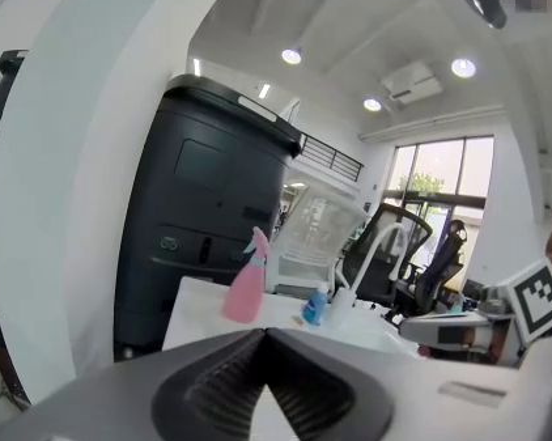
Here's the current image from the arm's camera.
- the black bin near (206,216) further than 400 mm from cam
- Yes.
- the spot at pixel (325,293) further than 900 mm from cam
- No.
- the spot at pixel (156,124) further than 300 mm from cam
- Yes.
